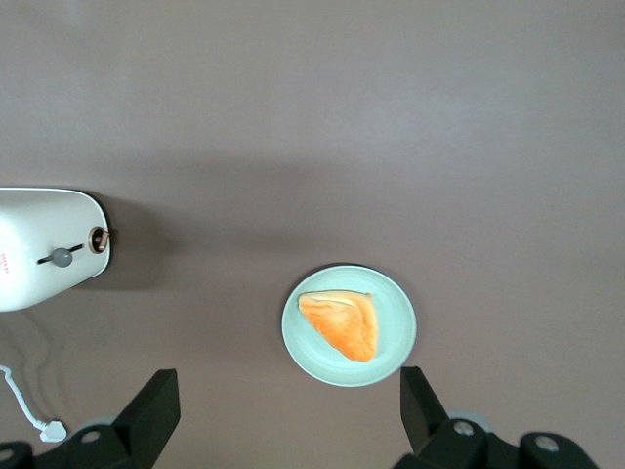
the spot at pixel 223,375 camera range (centimetres): 62.4
the spot at pixel 552,150 depth (from camera) (centimetres): 51.0
real distance the spot at pixel 552,150 to the spot at pixel 497,213 (centimetres): 10.9
distance between the spot at pixel 325,150 and the spot at pixel 384,319 (centimetres): 26.7
estimated depth of the spot at pixel 46,186 (centimetres): 56.6
est. distance the spot at pixel 75,267 to the spot at pixel 46,186 (centimetres): 16.3
the spot at pixel 325,150 z-depth (centimetres): 52.9
